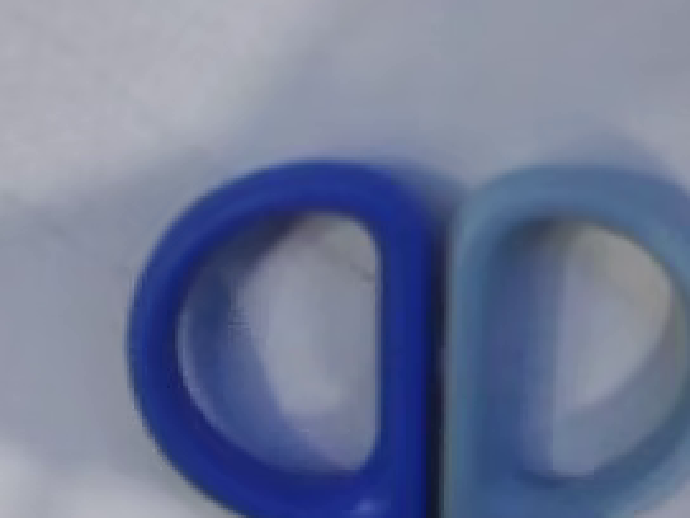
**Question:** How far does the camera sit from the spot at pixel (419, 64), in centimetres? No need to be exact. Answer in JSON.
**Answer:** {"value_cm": 11}

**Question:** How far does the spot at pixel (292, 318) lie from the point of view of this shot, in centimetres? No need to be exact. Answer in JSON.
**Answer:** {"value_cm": 11}

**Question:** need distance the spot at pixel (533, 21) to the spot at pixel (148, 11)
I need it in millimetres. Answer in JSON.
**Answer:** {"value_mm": 33}

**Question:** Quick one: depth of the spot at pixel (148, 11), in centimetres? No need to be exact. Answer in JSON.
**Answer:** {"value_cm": 11}

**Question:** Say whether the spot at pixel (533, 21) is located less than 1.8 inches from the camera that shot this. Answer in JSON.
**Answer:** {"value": false}

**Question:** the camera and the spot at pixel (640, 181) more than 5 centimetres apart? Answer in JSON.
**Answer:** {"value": true}

